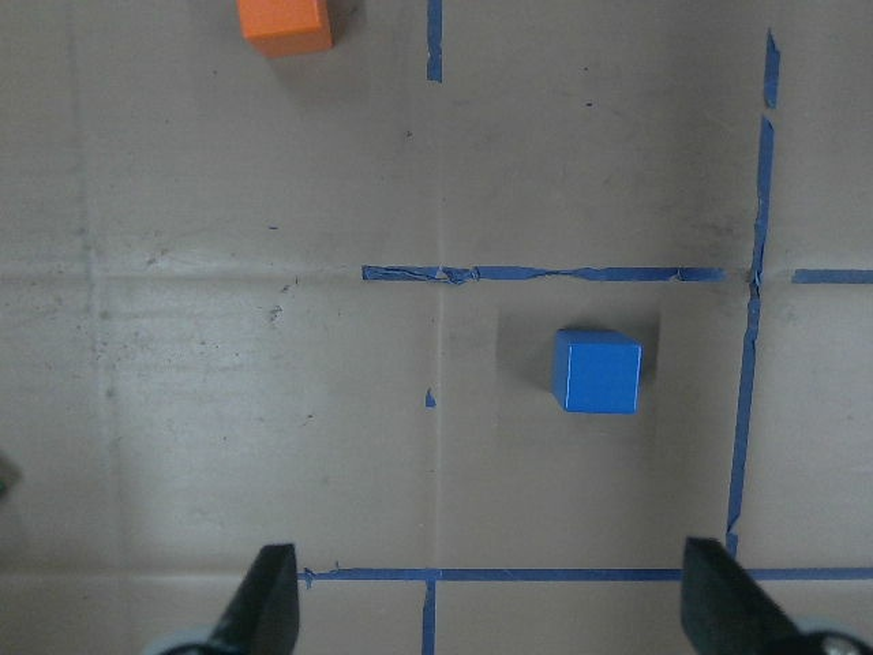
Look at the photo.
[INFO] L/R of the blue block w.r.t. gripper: Right
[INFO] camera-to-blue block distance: 42.1 cm
